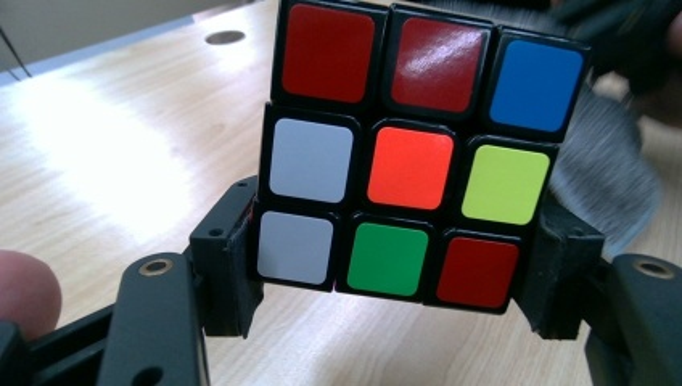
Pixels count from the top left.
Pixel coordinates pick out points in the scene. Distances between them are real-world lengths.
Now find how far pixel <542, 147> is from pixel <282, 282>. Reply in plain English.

It comes to 6.7 cm.

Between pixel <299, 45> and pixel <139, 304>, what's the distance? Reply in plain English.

The distance is about 5.8 cm.

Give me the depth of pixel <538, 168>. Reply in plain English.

Roughly 7.6 cm from the viewpoint.

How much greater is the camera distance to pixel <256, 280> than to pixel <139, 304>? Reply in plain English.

Pixel <256, 280> is farther by 2.4 cm.

